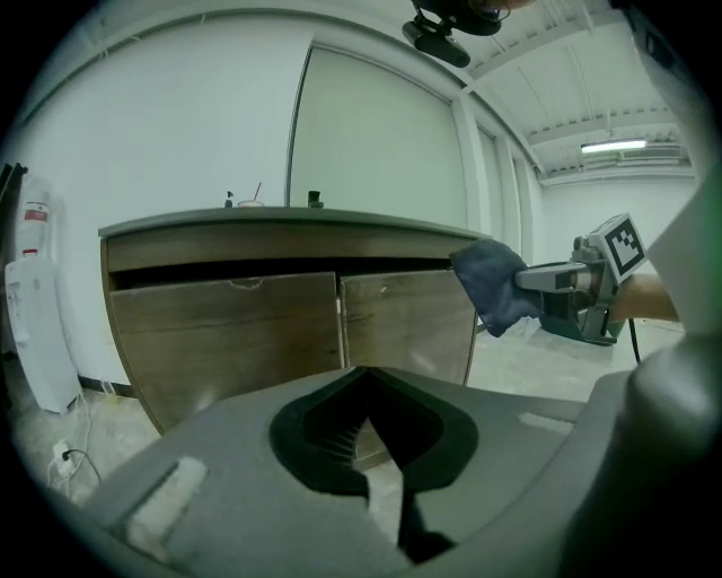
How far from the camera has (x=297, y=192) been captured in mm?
841

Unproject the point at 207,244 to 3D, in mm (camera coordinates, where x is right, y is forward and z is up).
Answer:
(-186, 163, 47)

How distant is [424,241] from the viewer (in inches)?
11.90

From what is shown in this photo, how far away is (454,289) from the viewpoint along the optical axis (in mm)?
364

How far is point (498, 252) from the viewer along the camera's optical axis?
0.705 ft

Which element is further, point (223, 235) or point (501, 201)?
point (501, 201)

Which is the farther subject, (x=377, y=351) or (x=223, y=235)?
(x=377, y=351)

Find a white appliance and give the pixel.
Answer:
(27, 304)

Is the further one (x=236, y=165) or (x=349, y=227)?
(x=236, y=165)

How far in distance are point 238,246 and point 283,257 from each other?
5.8 centimetres

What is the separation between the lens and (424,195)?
45.51 inches

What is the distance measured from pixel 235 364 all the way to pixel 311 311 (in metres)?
0.14

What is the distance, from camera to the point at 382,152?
97.9 centimetres

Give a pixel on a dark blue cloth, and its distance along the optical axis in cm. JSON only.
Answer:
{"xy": [492, 282], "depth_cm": 21.4}

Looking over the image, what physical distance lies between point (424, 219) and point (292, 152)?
99.0 cm

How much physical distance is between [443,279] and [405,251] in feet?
0.42

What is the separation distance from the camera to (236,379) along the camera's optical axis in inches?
8.00

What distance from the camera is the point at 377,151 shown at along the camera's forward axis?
3.161ft

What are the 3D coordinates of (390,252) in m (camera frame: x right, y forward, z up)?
(0.050, 0.269, 0.049)
